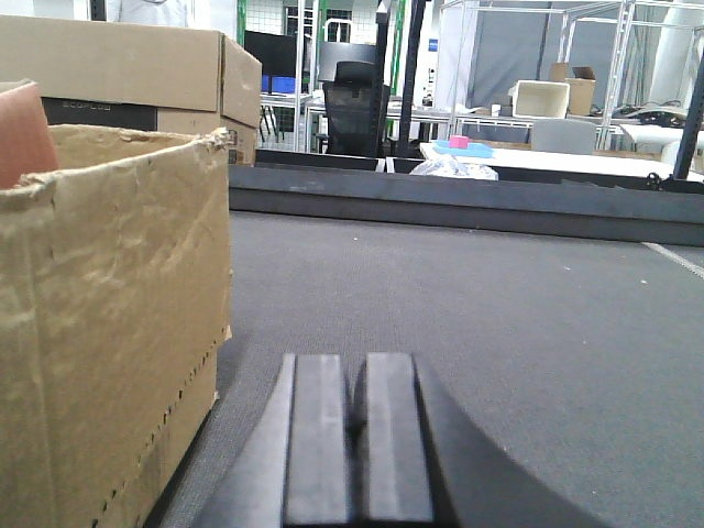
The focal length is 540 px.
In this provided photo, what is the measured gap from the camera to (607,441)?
1.317ft

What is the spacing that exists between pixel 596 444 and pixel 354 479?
38.2 cm

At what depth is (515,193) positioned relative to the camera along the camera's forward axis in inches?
39.00

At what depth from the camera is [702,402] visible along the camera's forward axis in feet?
1.51

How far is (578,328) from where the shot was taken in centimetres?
58.7

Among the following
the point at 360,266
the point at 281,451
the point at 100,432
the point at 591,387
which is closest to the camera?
the point at 281,451

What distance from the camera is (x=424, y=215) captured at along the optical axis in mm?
1012

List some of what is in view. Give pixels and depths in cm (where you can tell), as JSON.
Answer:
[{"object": "blue tray", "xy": [470, 151]}, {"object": "dark raised rail", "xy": [462, 198], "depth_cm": 99.7}, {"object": "worn box", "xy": [111, 309], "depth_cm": 21.6}, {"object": "office chair", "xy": [354, 99]}]

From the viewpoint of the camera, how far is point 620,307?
651 mm

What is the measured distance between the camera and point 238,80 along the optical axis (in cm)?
108.1

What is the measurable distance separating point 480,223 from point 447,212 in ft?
0.21

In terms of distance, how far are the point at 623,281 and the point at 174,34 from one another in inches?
31.90

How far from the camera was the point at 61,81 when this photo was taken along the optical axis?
3.256 ft

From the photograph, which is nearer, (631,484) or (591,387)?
(631,484)

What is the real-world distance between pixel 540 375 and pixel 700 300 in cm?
32.9

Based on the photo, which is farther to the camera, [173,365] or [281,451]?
[173,365]

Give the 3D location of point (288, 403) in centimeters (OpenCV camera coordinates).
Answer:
(-1.1, 2.7, 9.5)

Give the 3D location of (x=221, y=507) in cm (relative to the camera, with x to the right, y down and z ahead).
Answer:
(-1.7, 3.4, 7.2)
